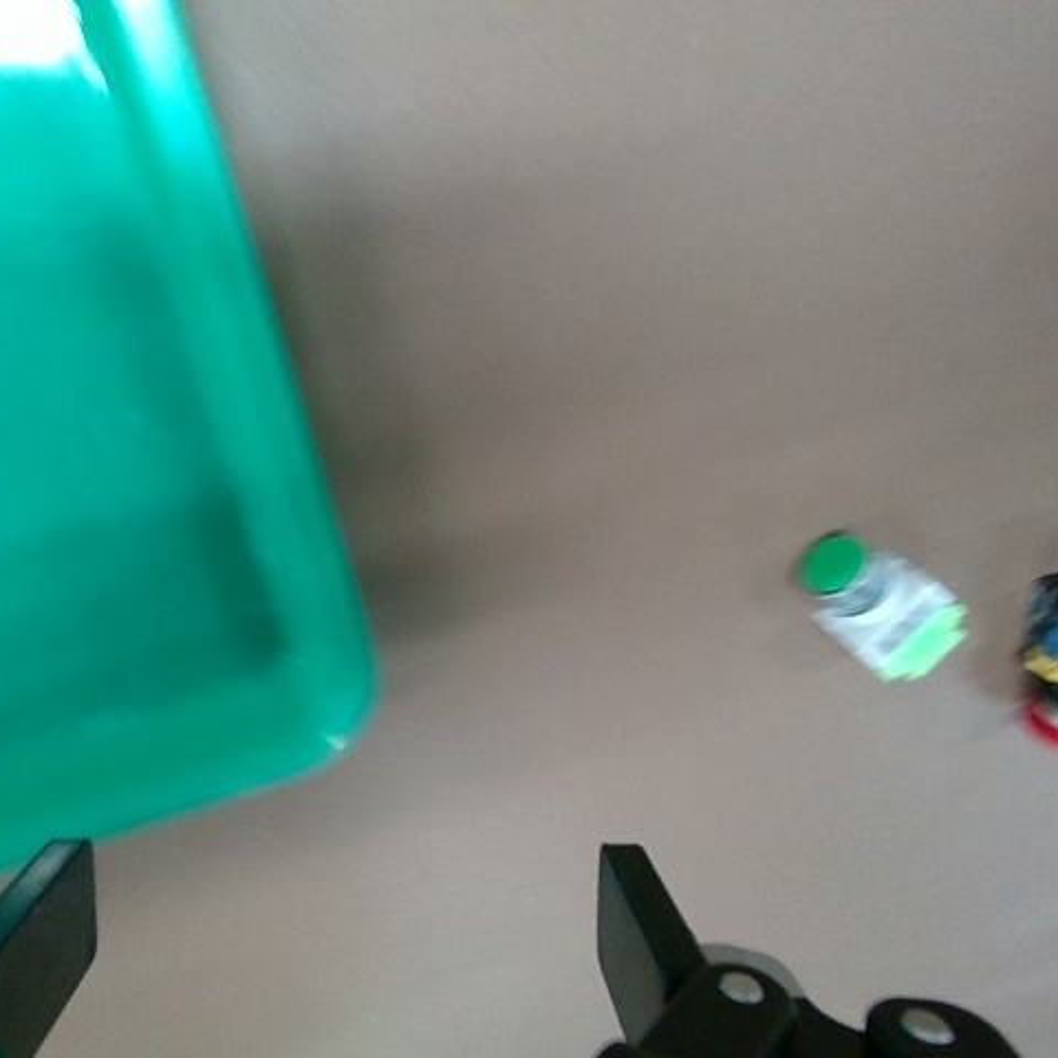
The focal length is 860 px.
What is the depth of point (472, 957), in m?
0.386
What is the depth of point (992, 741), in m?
0.402
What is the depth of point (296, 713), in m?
0.288
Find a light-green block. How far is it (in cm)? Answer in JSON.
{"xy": [931, 644], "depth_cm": 32.4}
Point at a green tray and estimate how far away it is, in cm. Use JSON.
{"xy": [23, 439], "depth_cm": 25.0}
